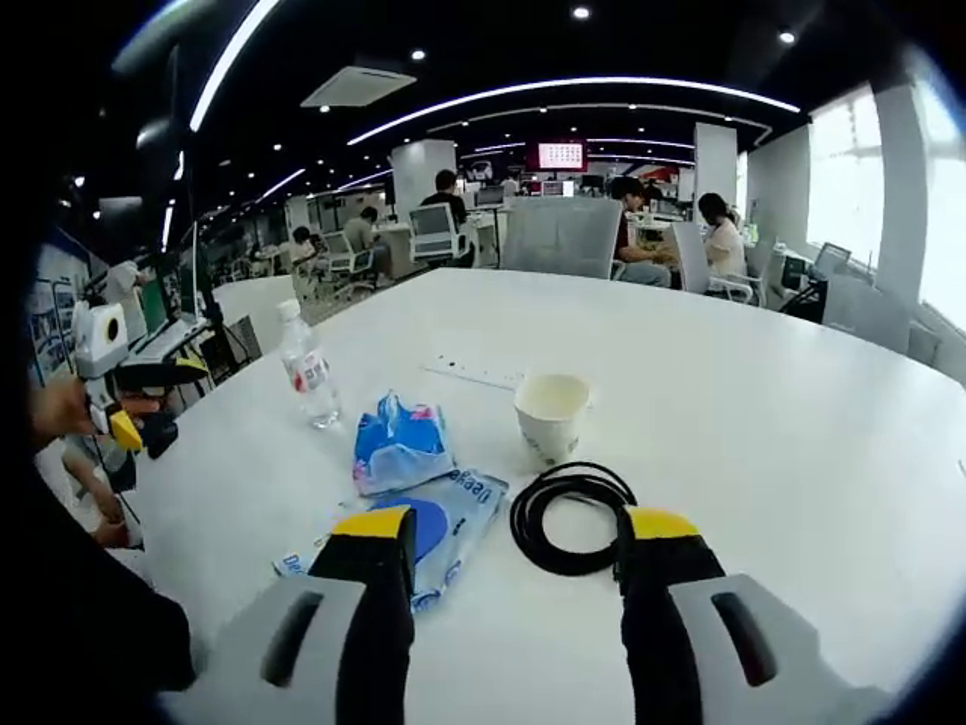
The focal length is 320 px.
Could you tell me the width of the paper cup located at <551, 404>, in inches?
roughly 2.3 in
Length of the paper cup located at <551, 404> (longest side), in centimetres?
roughly 9.0 cm
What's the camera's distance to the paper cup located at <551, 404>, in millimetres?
roughly 312 mm
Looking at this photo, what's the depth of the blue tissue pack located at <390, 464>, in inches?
roughly 11.0 in
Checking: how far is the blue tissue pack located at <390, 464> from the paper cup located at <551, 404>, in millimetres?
roughly 168 mm
